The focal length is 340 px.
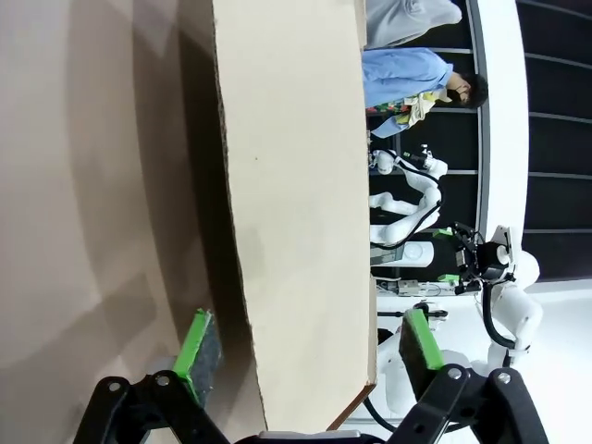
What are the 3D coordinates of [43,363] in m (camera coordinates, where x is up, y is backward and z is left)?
(-0.049, -0.088, 0.090)

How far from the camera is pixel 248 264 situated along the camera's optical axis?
0.497 feet

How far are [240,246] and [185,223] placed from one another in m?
0.060

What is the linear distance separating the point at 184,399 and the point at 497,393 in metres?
0.094

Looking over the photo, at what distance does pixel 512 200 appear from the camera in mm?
4083

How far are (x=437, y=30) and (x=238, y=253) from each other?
16.070ft

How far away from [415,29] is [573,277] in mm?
4908

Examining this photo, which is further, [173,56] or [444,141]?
[444,141]

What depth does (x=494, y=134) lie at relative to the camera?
3875 mm

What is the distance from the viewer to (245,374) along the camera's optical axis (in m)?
0.270

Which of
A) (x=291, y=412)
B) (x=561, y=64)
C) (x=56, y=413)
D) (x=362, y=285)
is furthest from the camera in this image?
(x=561, y=64)

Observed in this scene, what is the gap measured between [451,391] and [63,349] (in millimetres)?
134

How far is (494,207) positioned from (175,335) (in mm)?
4956

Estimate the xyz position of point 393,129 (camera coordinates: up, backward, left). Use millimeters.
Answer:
(856, -2761, -854)

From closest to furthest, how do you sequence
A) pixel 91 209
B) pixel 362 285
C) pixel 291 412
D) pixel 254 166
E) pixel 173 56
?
pixel 91 209, pixel 254 166, pixel 173 56, pixel 291 412, pixel 362 285

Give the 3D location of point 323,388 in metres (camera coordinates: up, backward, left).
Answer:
(-0.115, -0.219, -0.020)

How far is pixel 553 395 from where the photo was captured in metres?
2.567

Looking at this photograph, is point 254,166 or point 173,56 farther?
point 173,56

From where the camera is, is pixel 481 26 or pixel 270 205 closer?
pixel 270 205

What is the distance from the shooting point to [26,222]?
0.286 ft

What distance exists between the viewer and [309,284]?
0.190m

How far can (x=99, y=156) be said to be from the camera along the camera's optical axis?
122mm

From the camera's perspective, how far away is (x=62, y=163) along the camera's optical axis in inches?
4.05
